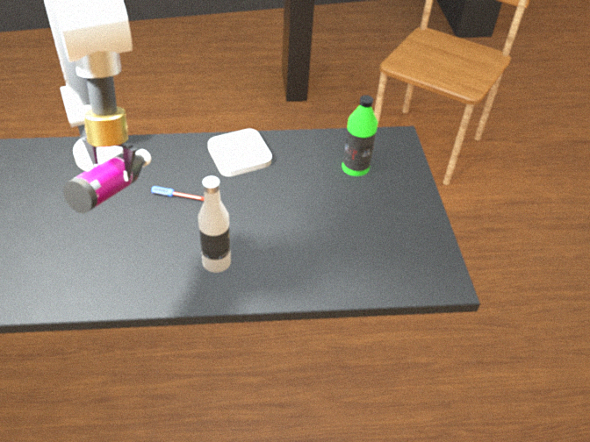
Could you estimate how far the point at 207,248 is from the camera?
1232mm

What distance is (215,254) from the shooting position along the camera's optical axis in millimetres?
1242

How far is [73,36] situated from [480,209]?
2.136m

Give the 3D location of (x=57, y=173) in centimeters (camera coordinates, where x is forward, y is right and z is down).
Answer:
(146.9, -57.7, -11.6)

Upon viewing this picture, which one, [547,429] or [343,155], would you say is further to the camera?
[547,429]

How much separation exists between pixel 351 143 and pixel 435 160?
61.09 inches

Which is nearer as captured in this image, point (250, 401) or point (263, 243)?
point (263, 243)

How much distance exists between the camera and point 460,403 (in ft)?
6.756

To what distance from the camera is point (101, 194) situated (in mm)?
996

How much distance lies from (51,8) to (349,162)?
2.409 ft

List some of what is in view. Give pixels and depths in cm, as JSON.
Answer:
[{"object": "bottle", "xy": [360, 139], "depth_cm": 142.7}, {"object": "tray", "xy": [240, 153], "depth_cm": 154.5}]

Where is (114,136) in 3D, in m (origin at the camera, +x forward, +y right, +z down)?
(0.995, -0.295, -0.139)

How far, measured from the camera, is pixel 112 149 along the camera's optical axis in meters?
1.485

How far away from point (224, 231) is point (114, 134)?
308mm

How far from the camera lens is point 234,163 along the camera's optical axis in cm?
151.7

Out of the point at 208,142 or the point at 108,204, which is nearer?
the point at 108,204

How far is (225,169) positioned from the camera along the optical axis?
1478 millimetres

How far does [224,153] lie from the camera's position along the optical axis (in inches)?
60.63
